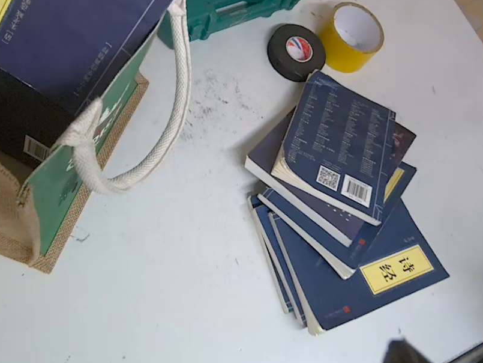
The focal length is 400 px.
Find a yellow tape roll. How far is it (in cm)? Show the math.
Pixel: (350, 36)
Edges: (326, 24), (374, 53)
Span in pixels = √((374 - 326)² + (53 - 24)²) = 56 px
True span ≈ 8.7 cm
Depth = focal length × true span / span in pixels = 400 × 8.7 / 56 = 62.1 cm
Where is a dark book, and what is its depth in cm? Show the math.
Pixel: (338, 146)
Edges: (292, 121), (393, 170)
Span in pixels = √((393 - 292)² + (170 - 121)²) = 112 px
True span ≈ 13.6 cm
Depth = focal length × true span / span in pixels = 400 × 13.6 / 112 = 48.6 cm
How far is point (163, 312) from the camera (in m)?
0.430
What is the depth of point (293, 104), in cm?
57.7
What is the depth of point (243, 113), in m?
0.555
